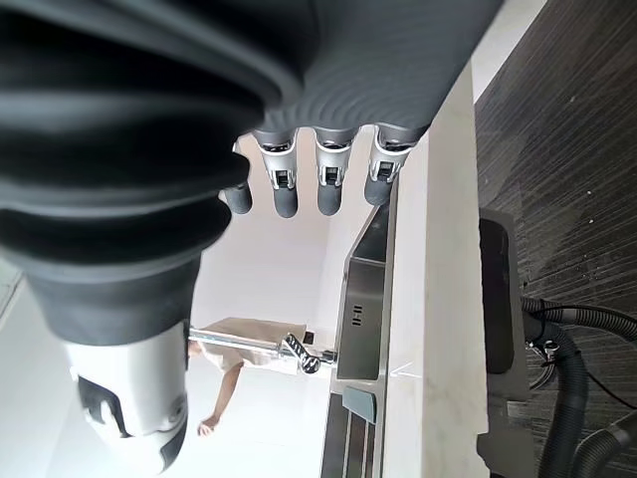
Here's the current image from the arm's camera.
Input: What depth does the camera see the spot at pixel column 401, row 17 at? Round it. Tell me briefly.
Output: It's about 0.06 m away.
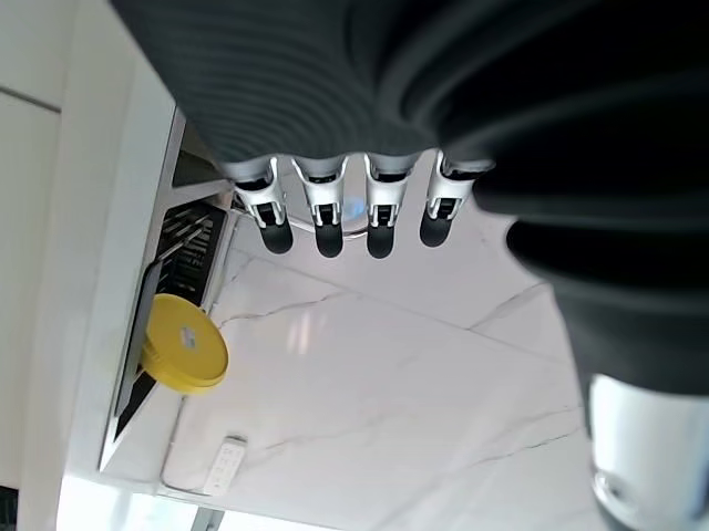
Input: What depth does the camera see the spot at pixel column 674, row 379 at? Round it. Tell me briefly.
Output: It's about 0.08 m away.
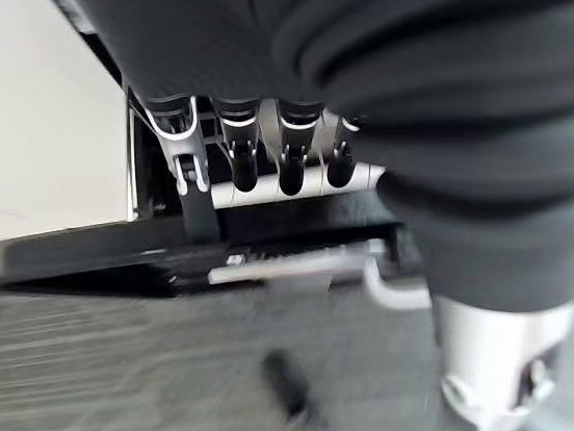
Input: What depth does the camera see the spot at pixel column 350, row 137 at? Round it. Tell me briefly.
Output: It's about 0.09 m away.
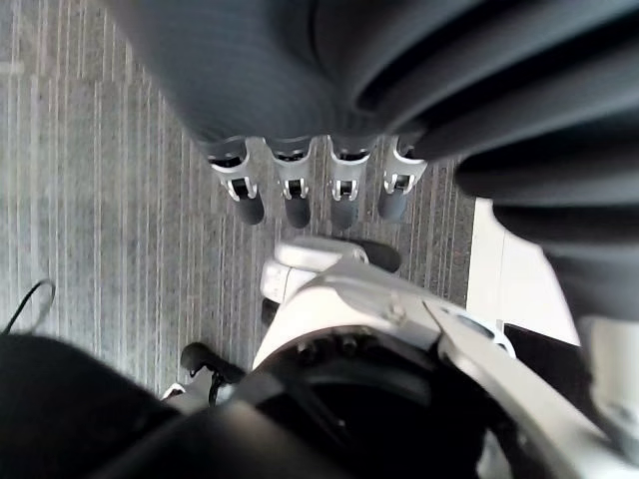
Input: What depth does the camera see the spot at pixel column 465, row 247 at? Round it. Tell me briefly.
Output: It's about 0.67 m away.
